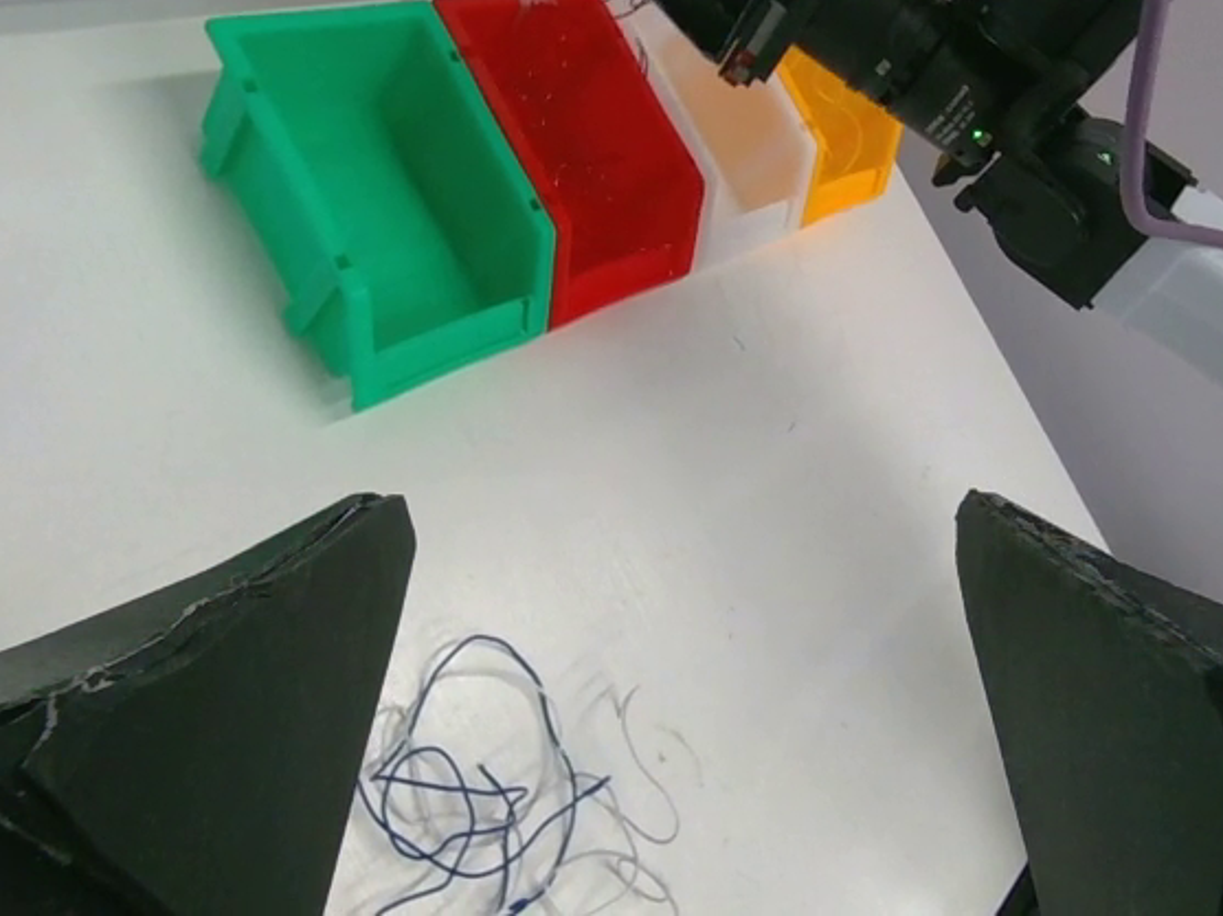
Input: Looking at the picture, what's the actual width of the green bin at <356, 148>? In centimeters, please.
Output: About 12.6 centimeters
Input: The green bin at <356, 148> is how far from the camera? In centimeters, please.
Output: About 51.6 centimeters
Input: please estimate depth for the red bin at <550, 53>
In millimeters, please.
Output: About 576 millimeters
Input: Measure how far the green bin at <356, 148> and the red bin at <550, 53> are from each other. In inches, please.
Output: About 5.3 inches
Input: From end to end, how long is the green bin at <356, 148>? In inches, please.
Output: About 7.3 inches
